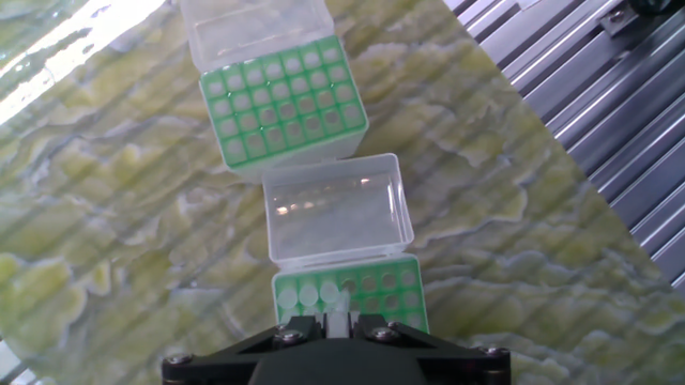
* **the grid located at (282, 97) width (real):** 0.085 m.
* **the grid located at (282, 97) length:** 0.121 m.
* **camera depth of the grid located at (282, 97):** 0.403 m.
